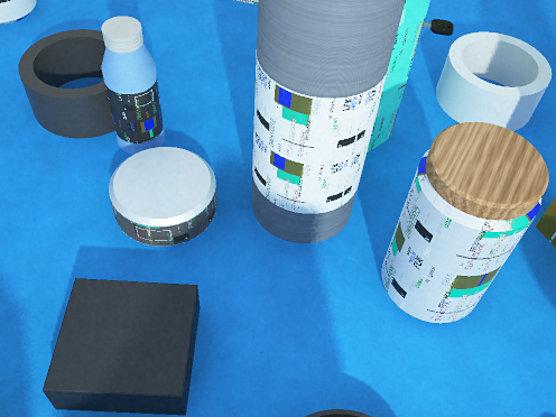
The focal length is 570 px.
<question>From the camera's point of view, which is nearer: pixel (144,348) or pixel (534,76)?</question>
<answer>pixel (144,348)</answer>
<question>Q: distance between the jar at (462,219) and pixel (258,404)? I need it in centimeters. Just the number.</question>
<answer>18.3</answer>
<question>I need to know which is nearer the camera, pixel (40,265) or the jar at (462,219).</question>
<answer>jar at (462,219)</answer>
<question>From the camera's point of view, is pixel (76,193) more than 30 centimetres away? (Y/N)</question>
<answer>Y</answer>
<question>Find the distance between pixel (519,252) and the camera. I need it in centimeters. Just the number.</question>
<answer>48.1</answer>
